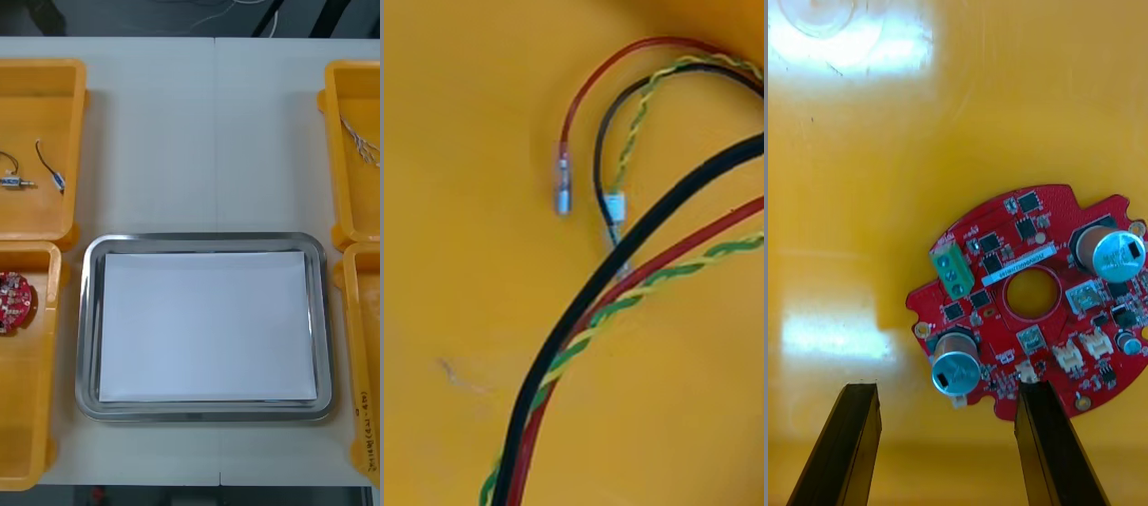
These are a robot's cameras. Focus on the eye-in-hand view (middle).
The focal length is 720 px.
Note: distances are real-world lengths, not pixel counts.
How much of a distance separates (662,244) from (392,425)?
10.5 centimetres

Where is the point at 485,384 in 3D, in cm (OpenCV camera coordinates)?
(-2.9, 4.3, 22.9)

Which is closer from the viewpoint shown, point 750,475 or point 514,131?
point 514,131

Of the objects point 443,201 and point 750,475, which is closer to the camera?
point 443,201

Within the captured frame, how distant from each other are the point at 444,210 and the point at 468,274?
0.069ft

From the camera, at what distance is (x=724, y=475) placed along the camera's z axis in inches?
9.51

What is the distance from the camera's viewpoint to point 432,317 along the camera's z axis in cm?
22.4

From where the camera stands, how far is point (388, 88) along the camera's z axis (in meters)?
0.209

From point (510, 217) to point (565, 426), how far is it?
2.81 inches

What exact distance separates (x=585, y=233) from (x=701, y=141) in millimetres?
43

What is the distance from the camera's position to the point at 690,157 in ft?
0.718

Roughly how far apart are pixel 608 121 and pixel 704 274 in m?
0.055

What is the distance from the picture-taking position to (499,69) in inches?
8.29

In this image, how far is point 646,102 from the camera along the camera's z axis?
0.700 ft

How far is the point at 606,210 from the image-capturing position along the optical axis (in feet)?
0.706

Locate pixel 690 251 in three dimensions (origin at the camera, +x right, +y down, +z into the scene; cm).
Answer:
(3.5, 0.0, 22.5)

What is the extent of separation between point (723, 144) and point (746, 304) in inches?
1.96

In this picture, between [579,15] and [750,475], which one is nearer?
[579,15]

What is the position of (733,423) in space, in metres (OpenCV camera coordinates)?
(0.052, 0.055, 0.238)

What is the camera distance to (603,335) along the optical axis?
0.228m

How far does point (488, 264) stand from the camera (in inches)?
8.72
